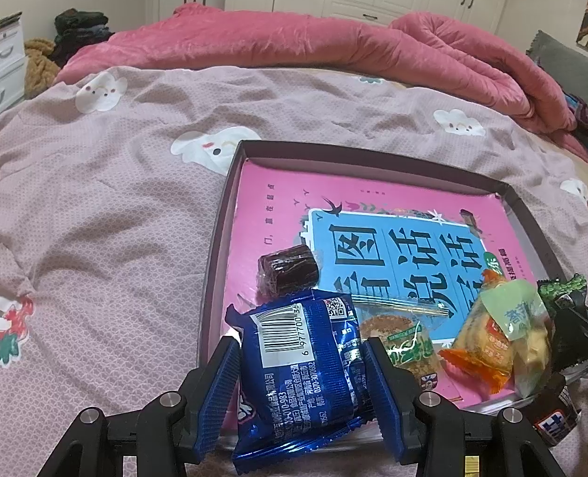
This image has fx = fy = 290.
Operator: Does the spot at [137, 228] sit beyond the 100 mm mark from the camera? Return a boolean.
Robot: True
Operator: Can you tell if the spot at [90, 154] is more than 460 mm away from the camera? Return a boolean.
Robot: False
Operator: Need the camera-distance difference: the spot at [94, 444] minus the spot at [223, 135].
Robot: -237 mm.
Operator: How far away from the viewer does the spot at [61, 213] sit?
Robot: 183 mm.
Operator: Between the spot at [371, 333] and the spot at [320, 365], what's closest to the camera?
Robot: The spot at [320, 365].
